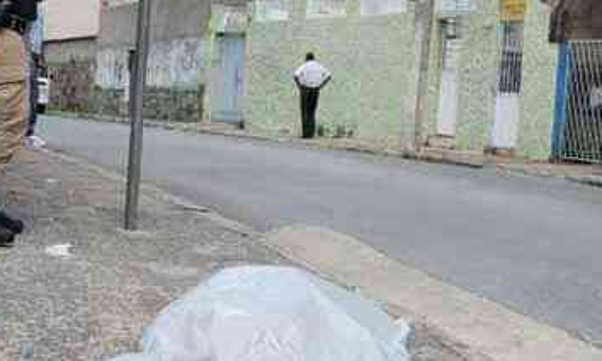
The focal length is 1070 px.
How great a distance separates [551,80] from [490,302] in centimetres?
1289

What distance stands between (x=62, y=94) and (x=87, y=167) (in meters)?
37.4

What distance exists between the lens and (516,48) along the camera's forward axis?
19.3 meters

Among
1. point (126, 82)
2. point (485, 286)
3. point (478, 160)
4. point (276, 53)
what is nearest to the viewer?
point (485, 286)

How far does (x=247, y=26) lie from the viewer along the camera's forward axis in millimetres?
30000

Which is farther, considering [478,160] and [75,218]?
[478,160]

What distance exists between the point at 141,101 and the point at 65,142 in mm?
10234

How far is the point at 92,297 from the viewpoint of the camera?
4.57m

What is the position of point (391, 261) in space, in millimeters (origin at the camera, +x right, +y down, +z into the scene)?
(573, 508, 6698)

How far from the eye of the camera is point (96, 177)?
381 inches

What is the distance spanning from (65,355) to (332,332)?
1.20 m

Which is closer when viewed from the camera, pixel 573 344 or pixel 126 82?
pixel 573 344

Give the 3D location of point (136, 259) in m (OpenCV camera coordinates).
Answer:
(-0.85, 0.41, 5.58)

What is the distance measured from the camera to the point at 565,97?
17.7 meters

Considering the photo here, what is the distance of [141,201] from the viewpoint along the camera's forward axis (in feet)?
26.5

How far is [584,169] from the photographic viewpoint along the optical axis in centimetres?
1602

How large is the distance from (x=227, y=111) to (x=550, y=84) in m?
15.0

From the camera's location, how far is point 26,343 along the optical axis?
12.5 feet

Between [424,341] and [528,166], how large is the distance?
40.3ft

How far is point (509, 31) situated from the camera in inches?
767

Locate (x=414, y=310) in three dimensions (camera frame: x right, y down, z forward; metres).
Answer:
(0.56, 0.65, 5.32)

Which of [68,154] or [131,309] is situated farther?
[68,154]

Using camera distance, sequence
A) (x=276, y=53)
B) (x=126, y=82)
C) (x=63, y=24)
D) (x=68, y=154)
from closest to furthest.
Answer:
(x=68, y=154), (x=276, y=53), (x=126, y=82), (x=63, y=24)
